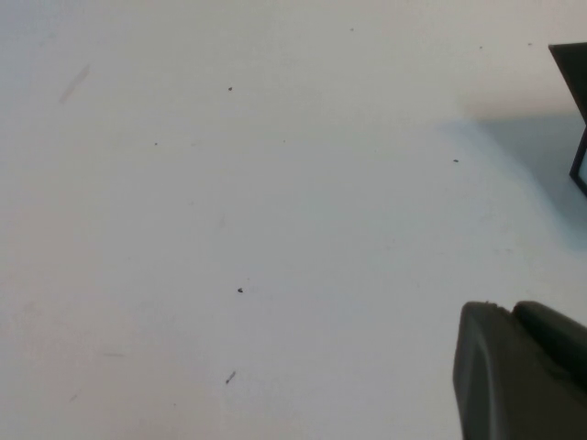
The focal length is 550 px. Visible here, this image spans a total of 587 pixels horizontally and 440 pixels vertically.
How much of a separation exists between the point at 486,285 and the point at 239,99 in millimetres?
260

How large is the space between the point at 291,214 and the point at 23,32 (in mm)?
425

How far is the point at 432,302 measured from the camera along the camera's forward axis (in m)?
0.297

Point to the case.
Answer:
[577, 87]

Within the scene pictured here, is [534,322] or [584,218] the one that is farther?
[584,218]

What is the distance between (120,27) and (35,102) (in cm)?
14.5

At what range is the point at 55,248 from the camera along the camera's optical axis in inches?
14.00

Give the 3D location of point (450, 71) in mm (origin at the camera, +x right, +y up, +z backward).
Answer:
(133, 129, -462)

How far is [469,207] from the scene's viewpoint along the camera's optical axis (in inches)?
13.61

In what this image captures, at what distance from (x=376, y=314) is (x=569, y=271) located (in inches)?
4.24

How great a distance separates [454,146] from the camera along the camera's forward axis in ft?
1.284

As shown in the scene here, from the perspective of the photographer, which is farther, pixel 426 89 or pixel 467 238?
pixel 426 89

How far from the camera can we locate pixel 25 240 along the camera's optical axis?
1.194ft

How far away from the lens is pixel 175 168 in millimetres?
404

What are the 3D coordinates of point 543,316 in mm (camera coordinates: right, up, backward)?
(46, -16, -102)

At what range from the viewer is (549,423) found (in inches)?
2.58

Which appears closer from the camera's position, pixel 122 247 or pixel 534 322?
pixel 534 322

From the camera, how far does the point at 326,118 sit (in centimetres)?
43.1
